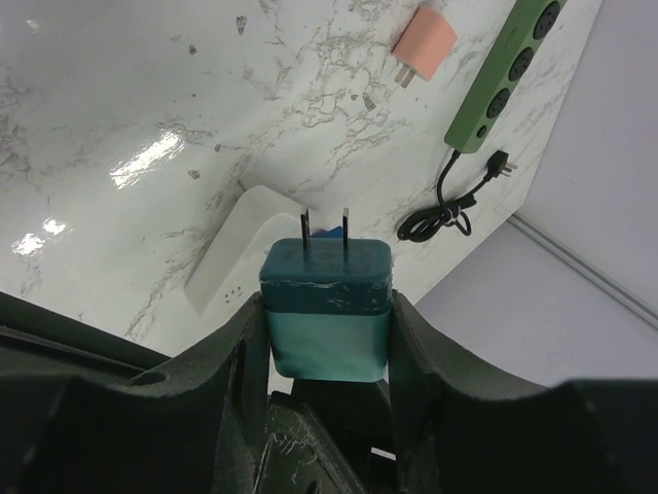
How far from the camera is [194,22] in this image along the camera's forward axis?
0.221m

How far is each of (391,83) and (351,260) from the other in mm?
287

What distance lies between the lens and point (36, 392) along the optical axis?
33mm

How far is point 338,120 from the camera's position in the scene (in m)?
0.351

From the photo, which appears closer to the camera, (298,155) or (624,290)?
(298,155)

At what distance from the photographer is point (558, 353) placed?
87.3 centimetres

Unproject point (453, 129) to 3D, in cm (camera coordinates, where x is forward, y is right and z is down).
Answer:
(48.4, 14.3, -14.4)

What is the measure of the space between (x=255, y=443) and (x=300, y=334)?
0.043 metres

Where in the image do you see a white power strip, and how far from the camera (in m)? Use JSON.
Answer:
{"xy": [245, 247], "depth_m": 0.306}

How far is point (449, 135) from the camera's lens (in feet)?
1.605

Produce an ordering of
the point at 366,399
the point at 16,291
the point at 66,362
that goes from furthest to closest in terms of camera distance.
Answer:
1. the point at 66,362
2. the point at 16,291
3. the point at 366,399

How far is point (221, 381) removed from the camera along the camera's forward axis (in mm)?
72

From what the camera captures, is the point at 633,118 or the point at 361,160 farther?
the point at 633,118

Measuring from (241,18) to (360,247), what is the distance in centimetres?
18.3

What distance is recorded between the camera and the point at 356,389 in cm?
19.7

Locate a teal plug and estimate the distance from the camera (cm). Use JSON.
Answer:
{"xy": [327, 309], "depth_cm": 12.4}

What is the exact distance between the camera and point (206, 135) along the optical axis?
0.274m

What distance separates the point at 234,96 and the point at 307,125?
76 mm

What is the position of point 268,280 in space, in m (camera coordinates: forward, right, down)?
(0.121, -0.020, 0.010)
